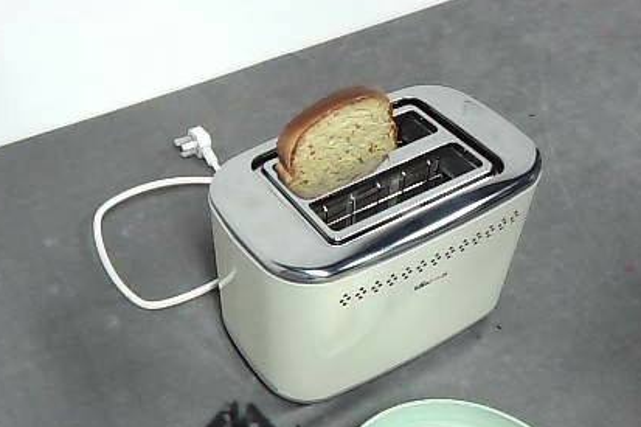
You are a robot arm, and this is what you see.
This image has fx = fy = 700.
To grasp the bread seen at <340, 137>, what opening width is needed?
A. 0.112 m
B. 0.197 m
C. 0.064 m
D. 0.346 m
C
